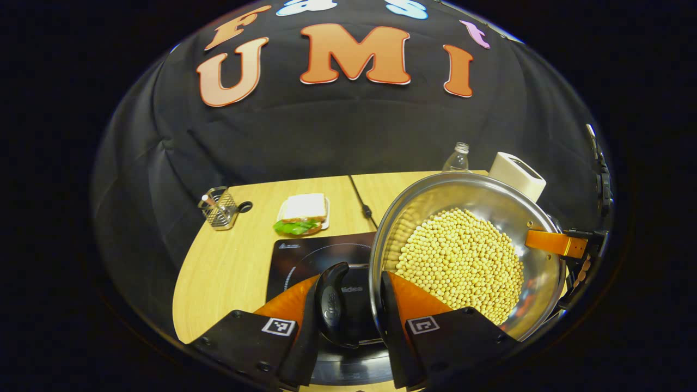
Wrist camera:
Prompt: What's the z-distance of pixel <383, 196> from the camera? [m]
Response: It's about 0.518 m away.

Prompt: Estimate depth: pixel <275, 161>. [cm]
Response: About 58.1 cm from the camera.

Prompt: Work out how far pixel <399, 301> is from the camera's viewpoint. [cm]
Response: It's roughly 8.5 cm from the lens.

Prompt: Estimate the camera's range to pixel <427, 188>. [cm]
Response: Around 19.2 cm.

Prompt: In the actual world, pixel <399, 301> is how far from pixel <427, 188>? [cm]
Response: I'd say 14.9 cm.

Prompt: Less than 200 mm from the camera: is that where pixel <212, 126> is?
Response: No.

